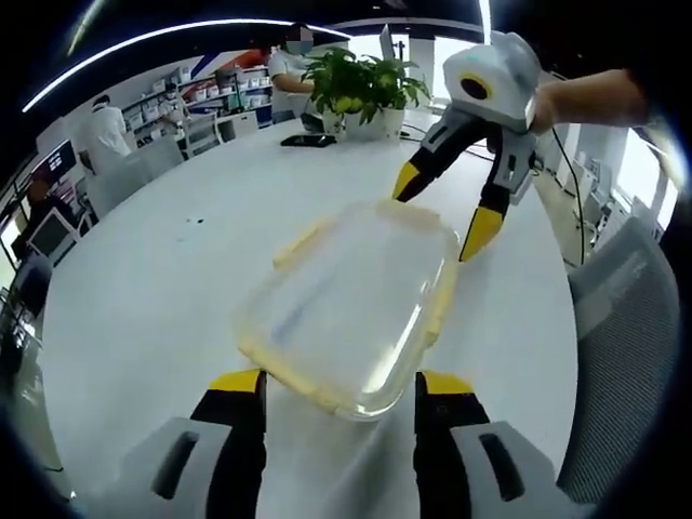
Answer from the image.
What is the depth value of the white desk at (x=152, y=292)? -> 0.226 m
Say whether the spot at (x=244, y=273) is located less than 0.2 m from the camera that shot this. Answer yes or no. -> no
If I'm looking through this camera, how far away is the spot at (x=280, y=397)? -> 0.152 m
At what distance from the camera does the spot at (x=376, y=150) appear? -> 0.557 m
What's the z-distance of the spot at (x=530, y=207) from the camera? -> 0.373 m
